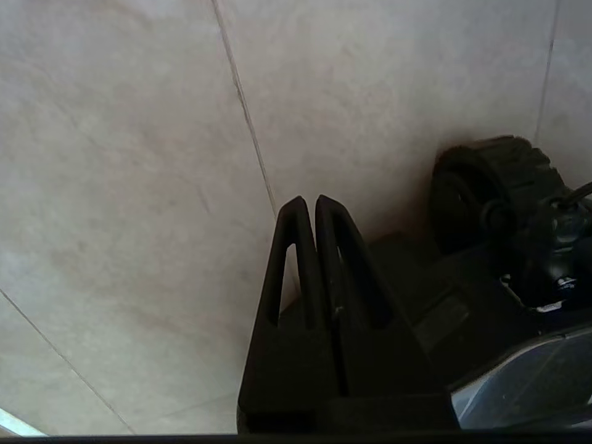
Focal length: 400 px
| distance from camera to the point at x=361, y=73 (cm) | 38.7 |
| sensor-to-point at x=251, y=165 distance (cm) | 41.0 |
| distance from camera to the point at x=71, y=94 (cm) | 33.7 |
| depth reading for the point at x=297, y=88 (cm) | 37.9 |
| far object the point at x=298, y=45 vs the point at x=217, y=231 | point at x=217, y=231 |
